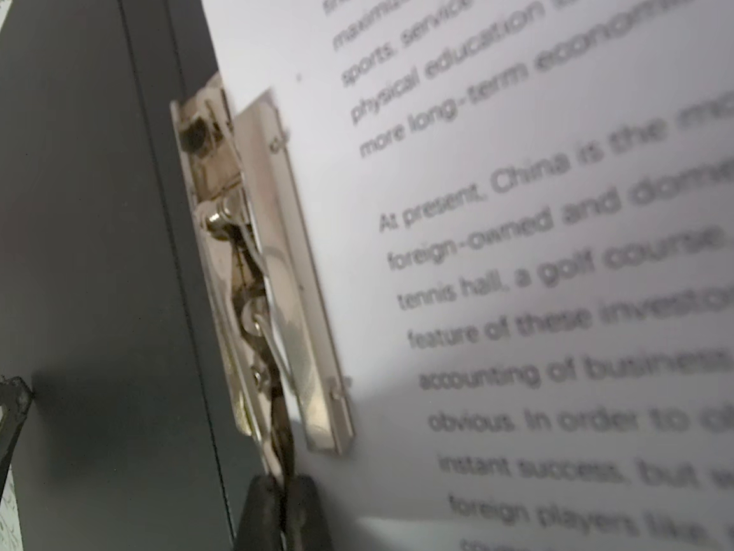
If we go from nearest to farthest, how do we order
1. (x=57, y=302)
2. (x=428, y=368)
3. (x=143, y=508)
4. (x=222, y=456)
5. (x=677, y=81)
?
(x=677, y=81) < (x=428, y=368) < (x=222, y=456) < (x=143, y=508) < (x=57, y=302)

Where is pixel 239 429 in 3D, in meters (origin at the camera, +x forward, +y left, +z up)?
(0.111, 0.035, -0.038)

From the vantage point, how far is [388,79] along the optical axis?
0.244ft

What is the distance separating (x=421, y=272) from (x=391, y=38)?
38 mm

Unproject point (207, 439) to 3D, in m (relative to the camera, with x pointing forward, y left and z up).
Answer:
(0.121, 0.047, -0.045)

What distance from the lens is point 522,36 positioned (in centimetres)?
6.4

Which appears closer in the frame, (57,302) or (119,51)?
(119,51)

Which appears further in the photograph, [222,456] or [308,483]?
[222,456]

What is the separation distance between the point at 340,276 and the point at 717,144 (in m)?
0.056

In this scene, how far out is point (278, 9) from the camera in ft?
0.277

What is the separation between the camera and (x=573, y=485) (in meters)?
0.071

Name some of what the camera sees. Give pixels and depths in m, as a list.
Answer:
- spine clip (260, 283): 0.096 m

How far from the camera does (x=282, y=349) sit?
0.312ft

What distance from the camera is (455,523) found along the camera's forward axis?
3.17 inches

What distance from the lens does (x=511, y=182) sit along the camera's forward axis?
6.8 cm

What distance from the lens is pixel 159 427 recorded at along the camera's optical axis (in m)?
0.135

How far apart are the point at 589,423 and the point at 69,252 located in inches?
7.21
